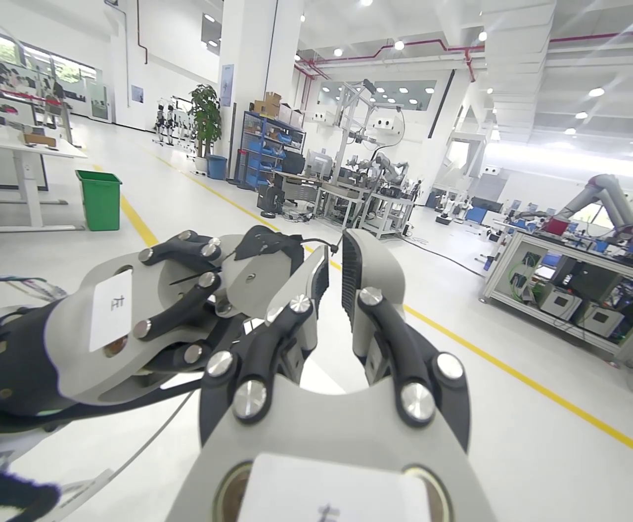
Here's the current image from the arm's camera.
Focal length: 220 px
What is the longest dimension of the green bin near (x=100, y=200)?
543mm
